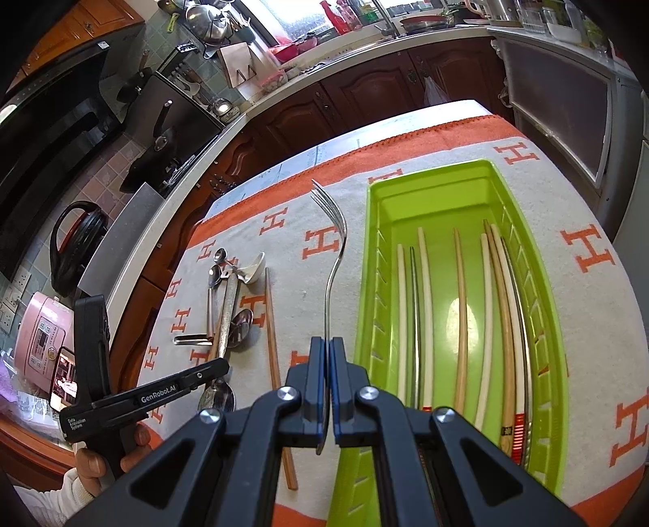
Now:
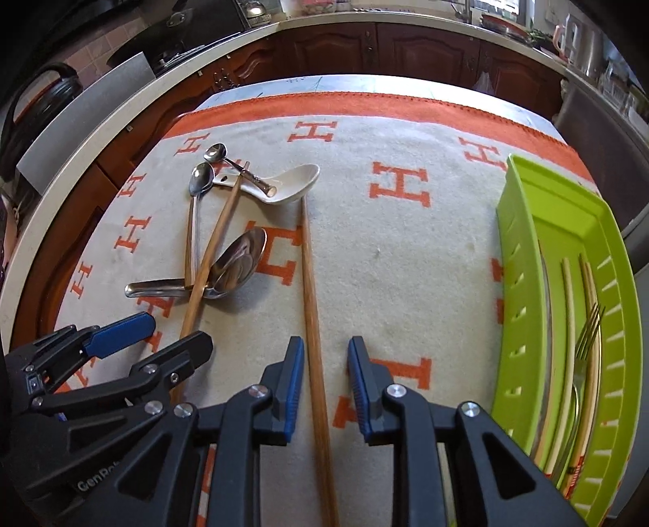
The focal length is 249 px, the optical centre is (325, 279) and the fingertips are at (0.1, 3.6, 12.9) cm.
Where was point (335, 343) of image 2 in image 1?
[285, 352]
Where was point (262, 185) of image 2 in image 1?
[242, 273]
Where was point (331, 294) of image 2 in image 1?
[281, 326]
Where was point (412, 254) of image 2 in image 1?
[323, 287]
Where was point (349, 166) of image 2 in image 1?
[291, 241]
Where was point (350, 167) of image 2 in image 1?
[292, 241]
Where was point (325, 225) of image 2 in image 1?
[278, 286]
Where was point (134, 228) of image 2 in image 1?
[181, 317]
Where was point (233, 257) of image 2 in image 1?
[237, 324]
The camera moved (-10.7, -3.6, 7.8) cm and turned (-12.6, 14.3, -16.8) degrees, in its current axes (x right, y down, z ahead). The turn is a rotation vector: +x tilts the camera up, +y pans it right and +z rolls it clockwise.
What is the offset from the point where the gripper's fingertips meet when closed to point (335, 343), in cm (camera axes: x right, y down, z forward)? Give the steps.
In image 1: (285, 352)
Lens distortion: small
Corrected for the turn = (285, 352) rotated by (12.6, -14.3, 16.8) degrees = (208, 275)
Shift in x = 208 - 335 = -127 px
Pixels from centre = 208 - 325 = -117 px
Depth = (focal length × move right - pixels from centre × move ahead) / shift = (249 × (-10.7) - (-117) × 7.8) / (-127) = (-2664.3 - (-912.6)) / (-127) = -1751.7 / (-127) = 13.8 cm
Right of the camera = (x - centre x) × depth / focal length = (335 - 325) × 13.8 / 249 = 0.6 cm
Down from the camera = (y - centre y) × depth / focal length = (343 - 279) × 13.8 / 249 = 3.5 cm
From the fingertips = (right, down, depth) - fingertips = (0.6, 3.5, 13.8) - (0.1, 3.6, 12.9) = (0.5, -0.1, 0.9) cm
Would the fingertips close on that exact spot? maybe
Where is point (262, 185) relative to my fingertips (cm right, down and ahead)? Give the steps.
In image 1: (242, 273)
Lens distortion: small
Corrected for the turn = (242, 273) rotated by (12.6, -14.3, 16.8) degrees = (175, 174)
Shift in x = 175 - 262 = -87 px
Pixels from centre = 175 - 325 = -150 px
Depth = (focal length × move right - pixels from centre × move ahead) / shift = (249 × (-10.7) - (-150) × 7.8) / (-87) = (-2664.3 - (-1170)) / (-87) = -1494.3 / (-87) = 17.2 cm
Right of the camera ≈ -4.7 cm
Down from the camera ≈ -7.0 cm
From the fingertips = (right, down, depth) - fingertips = (-4.7, -7.0, 17.2) - (0.1, 3.6, 12.9) = (-4.8, -10.6, 4.3) cm
Would the fingertips close on that exact spot? no
